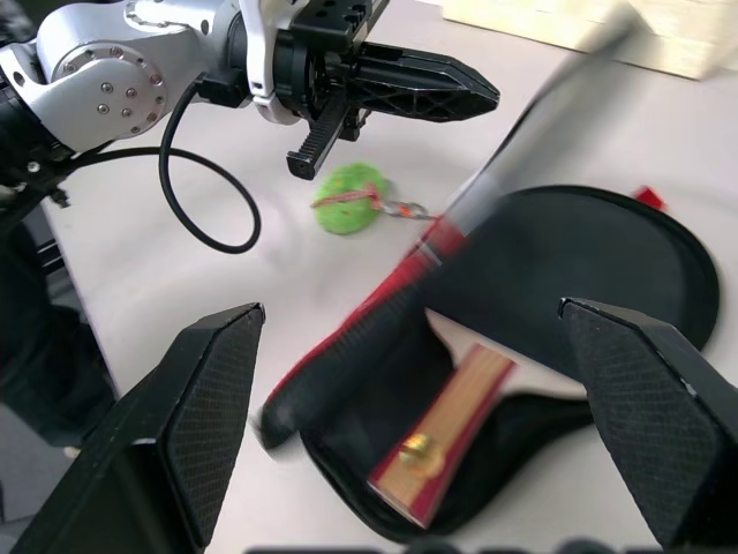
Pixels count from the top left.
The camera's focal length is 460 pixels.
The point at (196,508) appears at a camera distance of 66 millimeters.
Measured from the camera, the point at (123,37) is 223 millimeters away.
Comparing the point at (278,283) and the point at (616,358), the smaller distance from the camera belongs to the point at (616,358).
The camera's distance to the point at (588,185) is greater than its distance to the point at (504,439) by 120 millimeters.
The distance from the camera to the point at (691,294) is 268 millimeters.
